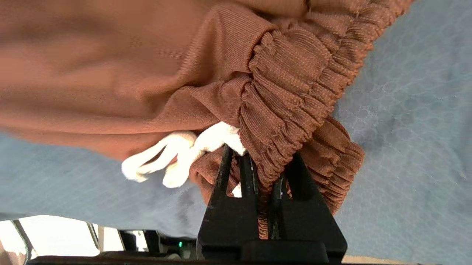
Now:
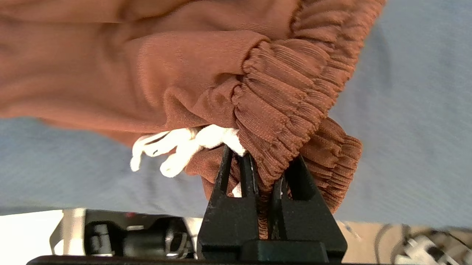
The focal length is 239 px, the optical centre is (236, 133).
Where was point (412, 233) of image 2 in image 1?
hidden
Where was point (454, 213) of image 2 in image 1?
out of view
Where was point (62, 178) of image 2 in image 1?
[81, 202]
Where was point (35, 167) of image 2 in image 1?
[50, 189]
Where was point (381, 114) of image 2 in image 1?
out of view
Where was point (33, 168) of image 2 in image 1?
[48, 189]
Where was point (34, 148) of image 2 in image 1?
[44, 170]
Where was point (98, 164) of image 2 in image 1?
[121, 192]
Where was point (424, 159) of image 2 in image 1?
out of view
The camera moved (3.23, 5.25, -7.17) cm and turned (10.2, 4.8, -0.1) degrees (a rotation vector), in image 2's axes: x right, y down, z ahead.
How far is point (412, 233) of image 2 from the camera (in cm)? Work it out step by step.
Match in image 1: hidden, so can't triangulate
Depth by eye ~ 83.9 cm
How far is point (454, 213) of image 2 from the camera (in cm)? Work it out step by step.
Match in image 1: out of view, so can't triangulate
Depth by eye ~ 24.5 cm
